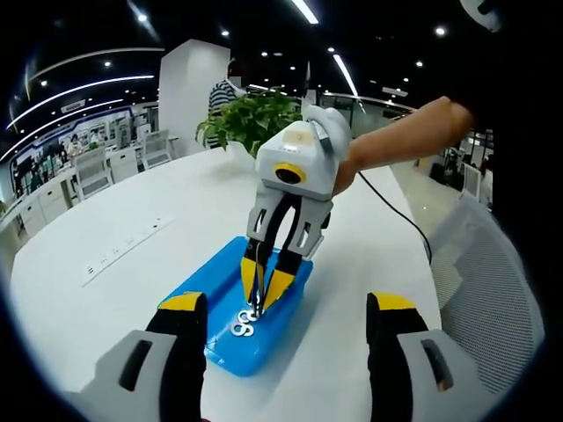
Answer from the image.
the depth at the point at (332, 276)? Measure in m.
0.278 meters
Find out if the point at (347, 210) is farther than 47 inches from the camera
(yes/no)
No
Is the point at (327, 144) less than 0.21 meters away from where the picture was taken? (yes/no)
Yes
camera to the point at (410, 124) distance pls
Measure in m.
0.200 meters
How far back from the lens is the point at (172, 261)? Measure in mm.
277 millimeters
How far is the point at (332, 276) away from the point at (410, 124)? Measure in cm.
26.2 centimeters
